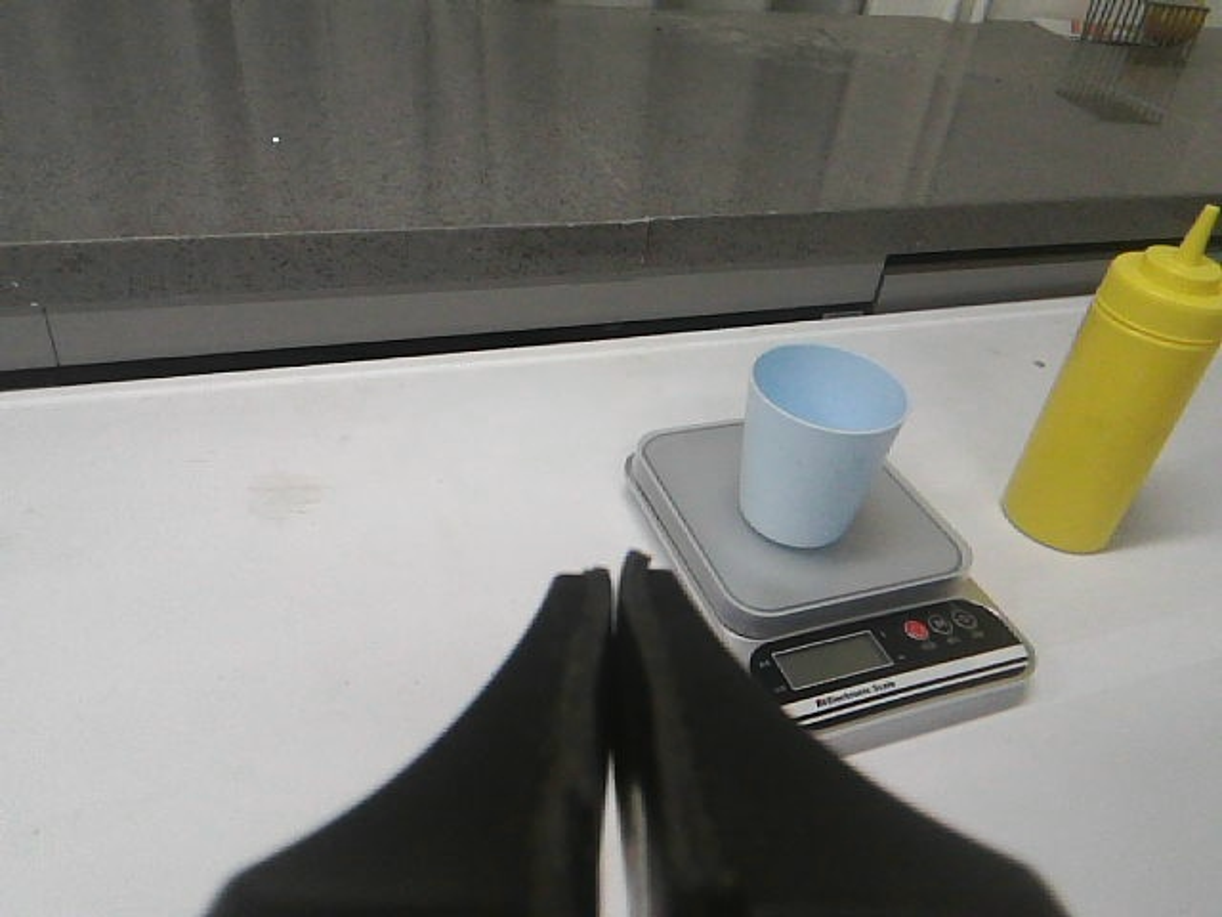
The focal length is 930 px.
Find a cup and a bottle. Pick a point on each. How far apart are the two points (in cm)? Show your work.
Cup: pixel (825, 409), depth ≈ 47.6 cm
Bottle: pixel (1142, 352), depth ≈ 46.4 cm
Difference in the image plane ≈ 15.5 cm
Depth difference = 47.6 − 46.4 = 1.2 cm
Total distance = √(difference in the image plane² + depth difference²) = √(15.5² + 1.2²) = 15.5 cm
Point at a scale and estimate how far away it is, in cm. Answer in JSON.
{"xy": [871, 635], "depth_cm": 44.9}
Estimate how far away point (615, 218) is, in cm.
63.2
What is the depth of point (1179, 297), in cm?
44.9
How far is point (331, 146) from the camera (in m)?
0.681
